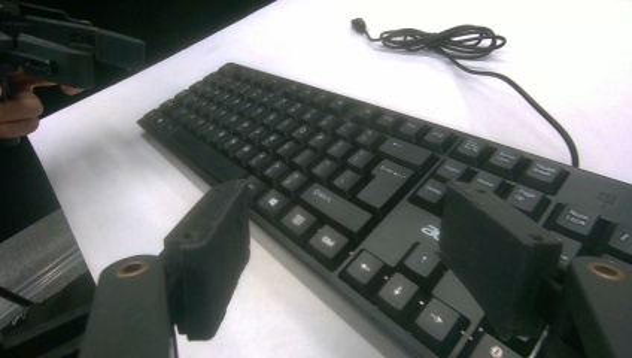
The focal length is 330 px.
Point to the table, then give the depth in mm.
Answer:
(x=134, y=202), 264 millimeters
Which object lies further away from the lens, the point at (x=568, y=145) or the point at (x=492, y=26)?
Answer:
the point at (x=492, y=26)
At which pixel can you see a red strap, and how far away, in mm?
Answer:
red strap not visible
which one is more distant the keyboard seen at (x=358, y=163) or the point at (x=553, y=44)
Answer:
the point at (x=553, y=44)
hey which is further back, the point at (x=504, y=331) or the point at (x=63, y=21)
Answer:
the point at (x=63, y=21)
